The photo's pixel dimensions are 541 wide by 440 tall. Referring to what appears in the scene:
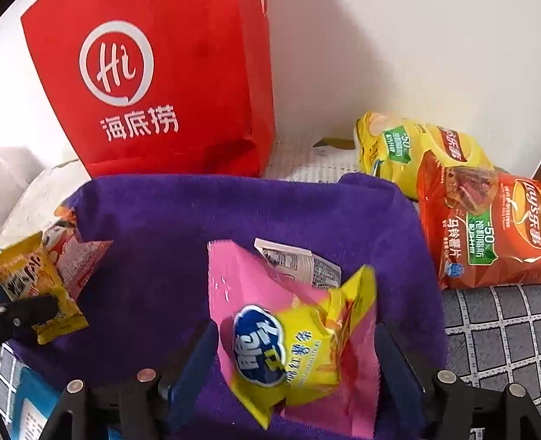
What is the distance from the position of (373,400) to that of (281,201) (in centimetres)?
15.9

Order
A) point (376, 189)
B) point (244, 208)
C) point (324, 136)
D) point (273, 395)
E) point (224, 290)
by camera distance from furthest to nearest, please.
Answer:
point (324, 136), point (244, 208), point (376, 189), point (224, 290), point (273, 395)

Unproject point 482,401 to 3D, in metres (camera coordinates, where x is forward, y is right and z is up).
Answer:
(0.047, 0.065, -0.054)

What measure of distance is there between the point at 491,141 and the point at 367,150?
23.5 centimetres

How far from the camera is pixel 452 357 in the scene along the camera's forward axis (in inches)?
5.23

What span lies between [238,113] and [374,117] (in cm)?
14.9

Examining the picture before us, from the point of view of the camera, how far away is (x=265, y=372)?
101mm

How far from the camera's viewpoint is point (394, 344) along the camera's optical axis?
0.257ft

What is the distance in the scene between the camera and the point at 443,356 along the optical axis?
4.10 inches

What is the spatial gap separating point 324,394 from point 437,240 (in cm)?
13.4

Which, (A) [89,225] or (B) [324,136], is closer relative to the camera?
(A) [89,225]

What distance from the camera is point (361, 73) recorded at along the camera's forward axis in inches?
10.39

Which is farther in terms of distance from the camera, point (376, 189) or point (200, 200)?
point (200, 200)

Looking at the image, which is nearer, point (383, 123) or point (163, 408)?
point (163, 408)

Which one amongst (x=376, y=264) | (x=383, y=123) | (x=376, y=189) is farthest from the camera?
(x=383, y=123)

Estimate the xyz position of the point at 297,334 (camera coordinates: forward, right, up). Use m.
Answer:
(0.100, 0.010, -0.046)

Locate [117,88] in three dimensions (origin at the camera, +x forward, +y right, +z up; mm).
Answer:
(183, -135, 118)

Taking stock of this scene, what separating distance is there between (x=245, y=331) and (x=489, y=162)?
1.020ft

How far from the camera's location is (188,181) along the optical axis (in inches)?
9.10

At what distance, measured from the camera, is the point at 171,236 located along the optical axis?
0.737 ft

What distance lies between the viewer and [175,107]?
19.8cm

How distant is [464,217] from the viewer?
0.160 meters

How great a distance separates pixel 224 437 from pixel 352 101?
1.152 ft
